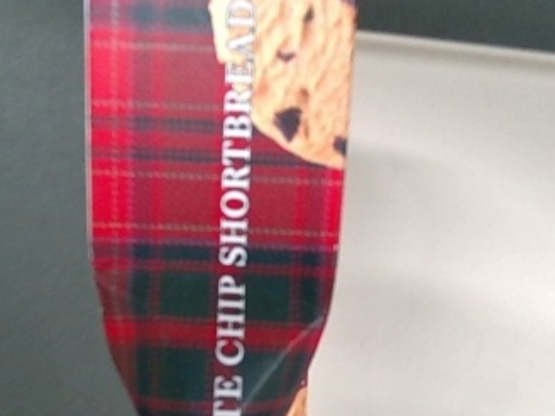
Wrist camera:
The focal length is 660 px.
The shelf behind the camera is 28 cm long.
Operator: How far off is the carton at (217, 222) from whoever took this picture?
Robot: 92 millimeters.
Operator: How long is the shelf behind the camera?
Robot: The shelf is 28 cm long.
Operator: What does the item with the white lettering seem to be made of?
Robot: It seems to be made of glossy printed card or plastic film.
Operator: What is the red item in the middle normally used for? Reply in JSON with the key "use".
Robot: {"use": "holding shortbread biscuits"}
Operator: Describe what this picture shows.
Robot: A close view of a red and green tartan package of chip shortbread, with dark grey on the left and a pale surface on the right.
